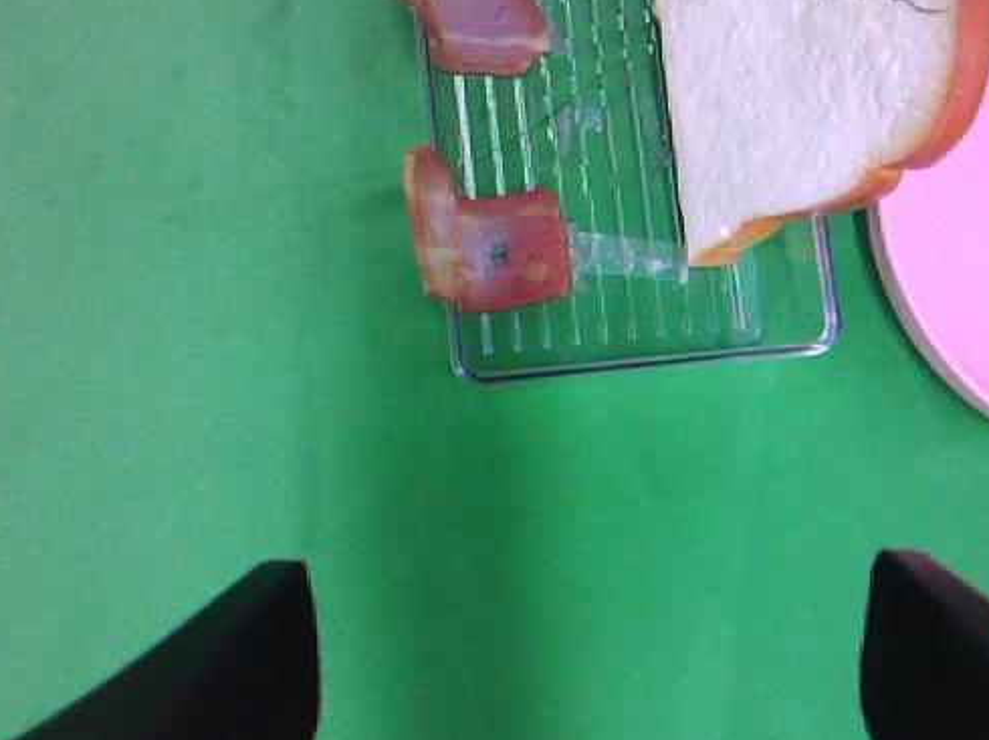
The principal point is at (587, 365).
Tell me the x, y, z offset in inches from the gripper's fingertips to the bread slice, along camera axes x right, y up, z backward. -> [3.0, 5.1, -7.5]
